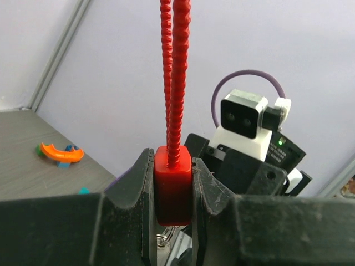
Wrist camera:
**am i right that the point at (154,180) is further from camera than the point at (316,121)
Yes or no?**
no

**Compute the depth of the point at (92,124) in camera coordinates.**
0.905 m

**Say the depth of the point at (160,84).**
0.825 m

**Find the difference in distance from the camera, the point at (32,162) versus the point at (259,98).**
0.450 m

